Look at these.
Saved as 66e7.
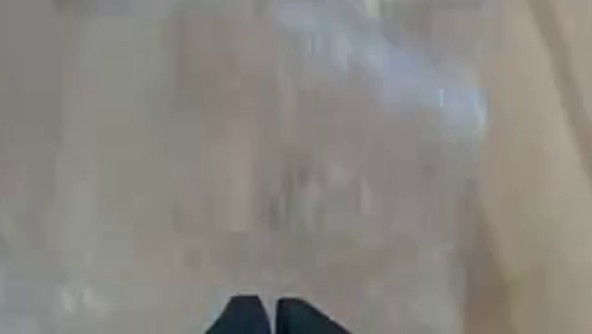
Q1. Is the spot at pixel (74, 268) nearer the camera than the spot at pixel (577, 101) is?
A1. Yep

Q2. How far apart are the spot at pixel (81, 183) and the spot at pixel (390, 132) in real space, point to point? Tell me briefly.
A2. Around 0.079 m.

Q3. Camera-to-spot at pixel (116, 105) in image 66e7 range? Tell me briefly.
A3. 0.177 m from the camera.

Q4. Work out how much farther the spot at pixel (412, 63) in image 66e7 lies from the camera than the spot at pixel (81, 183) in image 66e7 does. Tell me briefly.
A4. Just about 0.032 m.

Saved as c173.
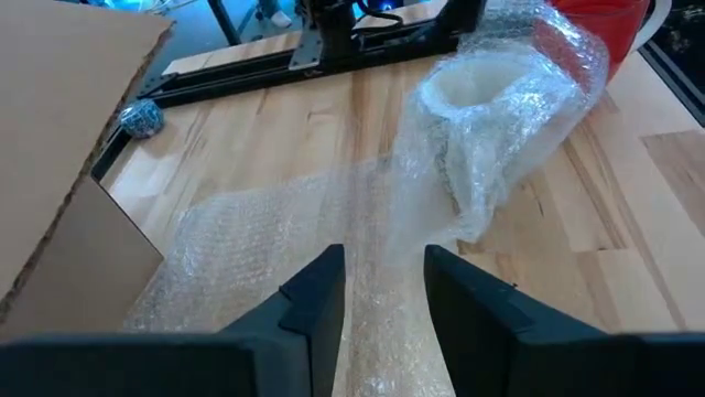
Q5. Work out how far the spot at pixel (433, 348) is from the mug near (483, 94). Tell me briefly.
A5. They're about 0.206 m apart.

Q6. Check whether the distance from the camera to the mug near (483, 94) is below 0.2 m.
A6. Nope

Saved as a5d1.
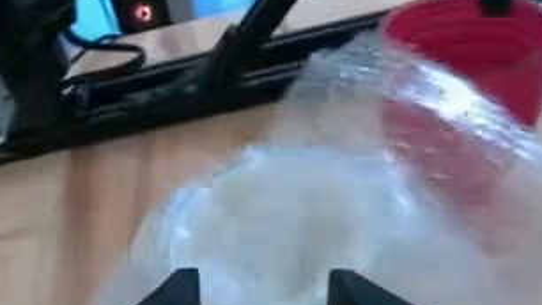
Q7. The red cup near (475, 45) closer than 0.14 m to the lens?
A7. Nope

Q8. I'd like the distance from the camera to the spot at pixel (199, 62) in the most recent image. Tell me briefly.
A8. Roughly 0.477 m from the viewpoint.

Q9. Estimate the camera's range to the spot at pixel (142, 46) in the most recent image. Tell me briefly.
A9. 0.591 m or so.

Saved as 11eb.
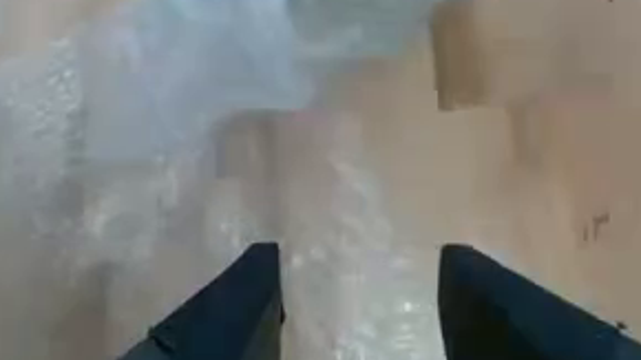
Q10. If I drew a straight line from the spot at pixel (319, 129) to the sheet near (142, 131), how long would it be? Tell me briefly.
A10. Close to 0.093 m.

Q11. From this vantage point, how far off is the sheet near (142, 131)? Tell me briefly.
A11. It's 0.351 m away.

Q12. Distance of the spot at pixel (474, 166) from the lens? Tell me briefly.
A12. Around 0.288 m.

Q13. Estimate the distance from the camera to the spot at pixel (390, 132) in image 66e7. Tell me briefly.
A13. Approximately 0.189 m.

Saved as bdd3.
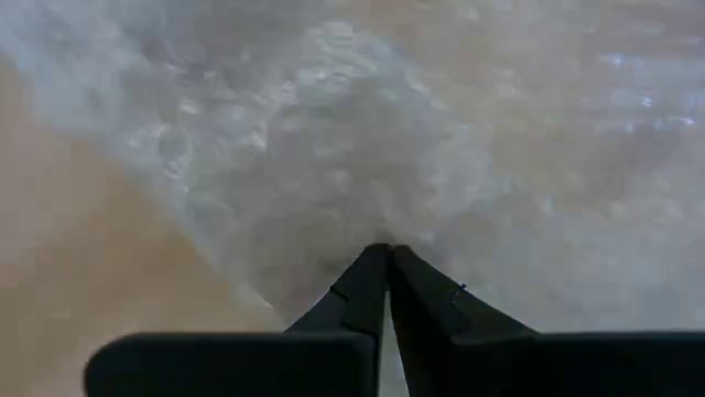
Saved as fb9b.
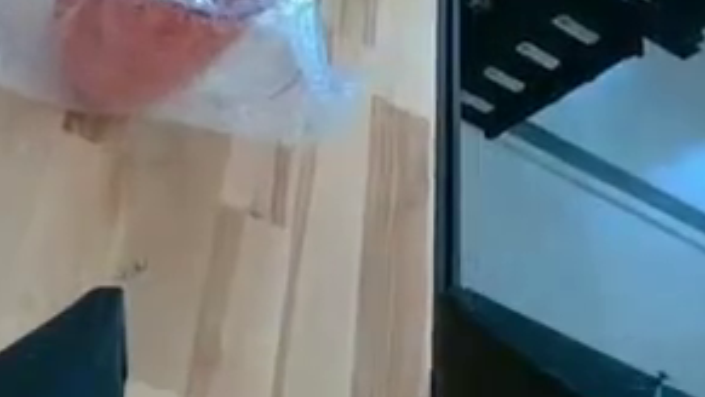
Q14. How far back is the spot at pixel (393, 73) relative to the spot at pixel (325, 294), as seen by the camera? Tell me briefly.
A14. Around 0.107 m deeper.

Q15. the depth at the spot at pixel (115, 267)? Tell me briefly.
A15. The spot at pixel (115, 267) sits about 0.348 m away.

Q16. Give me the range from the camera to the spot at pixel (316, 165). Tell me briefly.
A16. It's roughly 0.448 m from the lens.

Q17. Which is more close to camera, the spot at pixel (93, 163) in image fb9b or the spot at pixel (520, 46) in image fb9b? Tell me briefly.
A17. The spot at pixel (93, 163) in image fb9b is closest.

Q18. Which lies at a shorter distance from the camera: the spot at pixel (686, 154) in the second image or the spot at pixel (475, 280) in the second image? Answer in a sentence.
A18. The spot at pixel (475, 280) in the second image is closest.

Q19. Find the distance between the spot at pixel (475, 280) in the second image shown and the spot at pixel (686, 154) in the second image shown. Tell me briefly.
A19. It comes to 0.355 m.

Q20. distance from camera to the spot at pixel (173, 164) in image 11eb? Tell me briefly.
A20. 0.338 m, roughly.

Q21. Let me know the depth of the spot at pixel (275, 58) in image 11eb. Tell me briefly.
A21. Its depth is about 0.339 m.

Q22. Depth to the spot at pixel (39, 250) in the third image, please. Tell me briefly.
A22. 0.372 m.

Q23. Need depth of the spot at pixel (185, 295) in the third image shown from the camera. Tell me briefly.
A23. 0.088 m.

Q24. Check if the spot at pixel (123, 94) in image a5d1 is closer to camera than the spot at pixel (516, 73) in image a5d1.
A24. Nope

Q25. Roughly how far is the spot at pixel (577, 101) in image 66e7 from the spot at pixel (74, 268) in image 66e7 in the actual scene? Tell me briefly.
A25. Around 0.139 m.

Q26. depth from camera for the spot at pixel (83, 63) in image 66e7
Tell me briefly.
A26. Approximately 0.180 m.

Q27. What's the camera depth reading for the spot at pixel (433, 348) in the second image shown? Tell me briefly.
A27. That's 0.263 m.

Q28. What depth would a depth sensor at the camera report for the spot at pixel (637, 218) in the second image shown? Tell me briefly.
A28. Roughly 0.286 m.

